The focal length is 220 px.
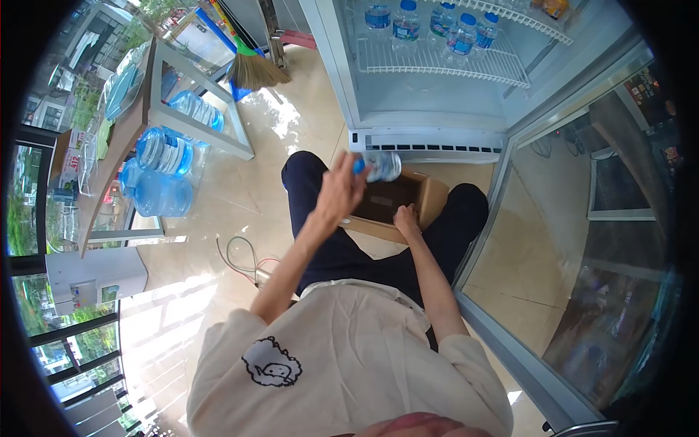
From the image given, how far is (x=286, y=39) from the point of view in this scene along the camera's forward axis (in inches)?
30.45

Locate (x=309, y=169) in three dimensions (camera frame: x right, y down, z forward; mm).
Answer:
(-107, -135, 611)

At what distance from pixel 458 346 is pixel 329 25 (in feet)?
1.795

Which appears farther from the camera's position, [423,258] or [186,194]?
[186,194]

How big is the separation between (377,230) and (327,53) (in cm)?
46.6

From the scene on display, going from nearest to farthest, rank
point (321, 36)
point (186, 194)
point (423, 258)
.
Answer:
point (321, 36) → point (423, 258) → point (186, 194)

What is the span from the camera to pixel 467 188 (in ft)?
3.182

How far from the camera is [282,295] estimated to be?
1.286 feet

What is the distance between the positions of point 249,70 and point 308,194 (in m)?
1.041

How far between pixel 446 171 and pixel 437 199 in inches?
15.79

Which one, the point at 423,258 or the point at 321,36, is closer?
the point at 321,36

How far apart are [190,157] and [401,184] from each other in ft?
4.285

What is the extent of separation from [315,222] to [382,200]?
65.1 cm

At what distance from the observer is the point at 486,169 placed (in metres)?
1.069

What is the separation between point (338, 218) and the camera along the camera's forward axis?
0.404 meters

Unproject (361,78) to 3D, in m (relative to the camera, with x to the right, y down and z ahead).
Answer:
(0.044, -0.460, 0.630)

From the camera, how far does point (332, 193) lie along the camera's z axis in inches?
15.33

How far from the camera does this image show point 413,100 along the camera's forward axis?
64.7cm

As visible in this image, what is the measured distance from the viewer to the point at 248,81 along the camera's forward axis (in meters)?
1.081

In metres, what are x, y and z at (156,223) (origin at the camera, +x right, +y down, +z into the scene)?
(-1.385, 0.037, 1.168)

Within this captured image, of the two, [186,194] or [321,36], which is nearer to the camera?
[321,36]

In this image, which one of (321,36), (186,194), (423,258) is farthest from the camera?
(186,194)

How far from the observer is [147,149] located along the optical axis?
34.23 inches
